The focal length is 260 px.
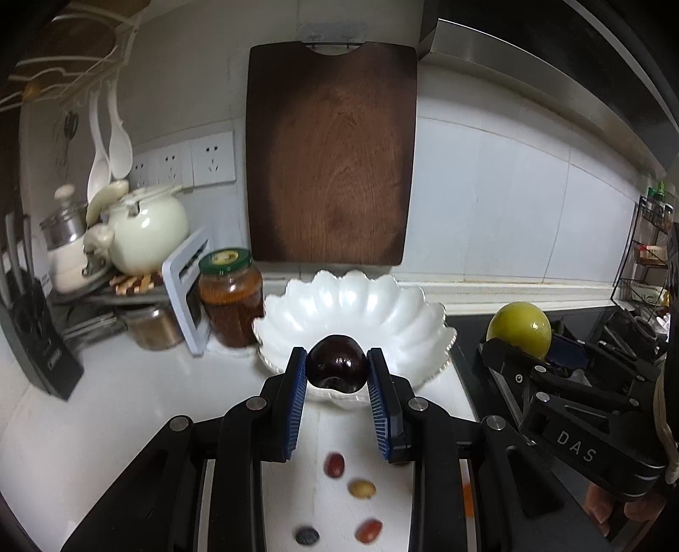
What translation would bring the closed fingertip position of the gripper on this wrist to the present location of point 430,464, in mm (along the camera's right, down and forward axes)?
(22, 6, -83)

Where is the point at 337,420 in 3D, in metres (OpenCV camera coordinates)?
(0.001, 0.164, 0.296)

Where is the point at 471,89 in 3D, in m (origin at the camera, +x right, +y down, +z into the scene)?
(0.238, -0.351, 0.314)

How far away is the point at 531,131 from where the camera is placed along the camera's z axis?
338mm

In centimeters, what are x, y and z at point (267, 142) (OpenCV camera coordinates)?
(-10.9, -22.9, 35.5)

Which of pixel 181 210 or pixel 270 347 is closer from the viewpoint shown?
pixel 270 347

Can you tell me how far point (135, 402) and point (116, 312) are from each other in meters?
0.153

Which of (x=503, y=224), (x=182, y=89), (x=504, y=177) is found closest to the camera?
(x=182, y=89)

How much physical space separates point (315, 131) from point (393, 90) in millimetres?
140

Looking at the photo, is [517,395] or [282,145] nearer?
[517,395]

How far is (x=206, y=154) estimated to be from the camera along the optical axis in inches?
14.80

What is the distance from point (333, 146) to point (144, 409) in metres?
0.487

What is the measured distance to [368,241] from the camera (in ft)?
1.431

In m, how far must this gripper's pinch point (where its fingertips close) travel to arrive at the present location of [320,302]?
0.336

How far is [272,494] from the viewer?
20.6cm

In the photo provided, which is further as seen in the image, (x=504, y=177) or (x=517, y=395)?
(x=504, y=177)

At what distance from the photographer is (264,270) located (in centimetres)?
50.2

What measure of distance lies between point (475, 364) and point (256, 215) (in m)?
0.436

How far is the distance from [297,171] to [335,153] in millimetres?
66

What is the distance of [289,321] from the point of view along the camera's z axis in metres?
0.419

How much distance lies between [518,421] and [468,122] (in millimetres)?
481

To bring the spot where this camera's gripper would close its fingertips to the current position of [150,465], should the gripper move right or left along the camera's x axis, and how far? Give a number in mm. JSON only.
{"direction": "left", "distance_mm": 47}

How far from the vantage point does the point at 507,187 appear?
0.405 m

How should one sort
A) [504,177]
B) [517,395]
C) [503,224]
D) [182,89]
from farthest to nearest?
[503,224] → [504,177] → [182,89] → [517,395]

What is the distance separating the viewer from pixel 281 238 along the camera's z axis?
435mm

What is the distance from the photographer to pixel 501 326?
13.9 centimetres

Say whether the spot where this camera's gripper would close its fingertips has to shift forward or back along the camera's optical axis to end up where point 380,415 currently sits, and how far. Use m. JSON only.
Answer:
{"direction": "back", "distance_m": 0.053}
